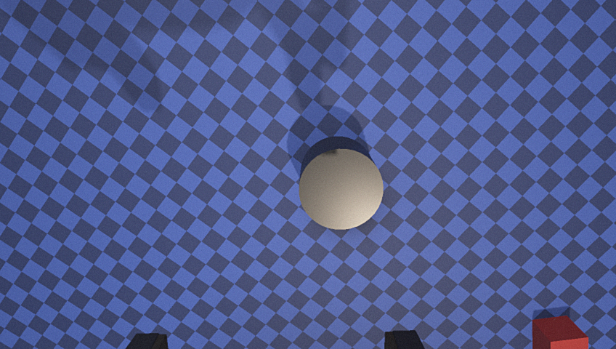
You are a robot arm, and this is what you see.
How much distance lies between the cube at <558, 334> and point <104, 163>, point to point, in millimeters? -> Approx. 292 millimeters.
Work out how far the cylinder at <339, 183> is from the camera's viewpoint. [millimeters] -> Approx. 214 millimeters.
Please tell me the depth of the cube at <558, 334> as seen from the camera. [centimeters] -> Approx. 25.8 centimeters.
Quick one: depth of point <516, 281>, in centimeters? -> Approx. 26.7 centimeters.
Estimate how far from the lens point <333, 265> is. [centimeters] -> Approx. 26.5 centimeters.
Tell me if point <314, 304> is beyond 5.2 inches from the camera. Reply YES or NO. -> YES.
